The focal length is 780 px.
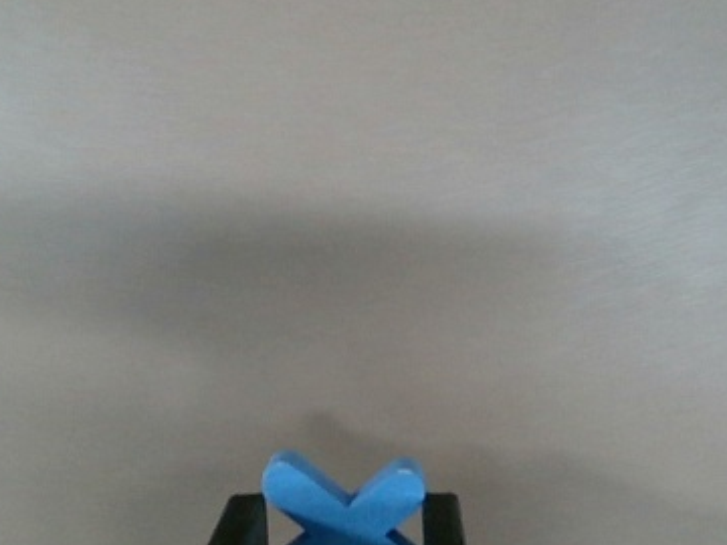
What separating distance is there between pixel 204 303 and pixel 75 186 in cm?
4.8

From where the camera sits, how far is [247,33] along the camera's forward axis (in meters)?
0.203

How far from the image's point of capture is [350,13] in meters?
0.199

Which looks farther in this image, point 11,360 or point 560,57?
point 11,360

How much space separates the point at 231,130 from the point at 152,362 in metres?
0.065

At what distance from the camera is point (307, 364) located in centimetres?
20.4

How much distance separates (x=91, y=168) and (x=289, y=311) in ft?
0.218

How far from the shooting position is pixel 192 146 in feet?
0.679

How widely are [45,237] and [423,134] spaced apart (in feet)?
0.348

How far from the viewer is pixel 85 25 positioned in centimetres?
21.1

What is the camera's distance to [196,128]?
207 millimetres

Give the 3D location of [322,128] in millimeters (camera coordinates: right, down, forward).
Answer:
(-11, -37, 201)

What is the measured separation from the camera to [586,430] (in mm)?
194

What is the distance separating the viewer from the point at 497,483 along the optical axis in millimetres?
198

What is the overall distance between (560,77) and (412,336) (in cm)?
7.5

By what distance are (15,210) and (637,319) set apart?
0.548ft

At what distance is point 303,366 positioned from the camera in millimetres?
205

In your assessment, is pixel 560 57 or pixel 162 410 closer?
pixel 560 57

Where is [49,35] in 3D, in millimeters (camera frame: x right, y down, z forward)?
(-85, -64, 212)

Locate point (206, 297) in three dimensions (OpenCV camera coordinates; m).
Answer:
(-0.041, 0.007, 0.208)

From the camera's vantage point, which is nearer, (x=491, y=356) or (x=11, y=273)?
(x=491, y=356)
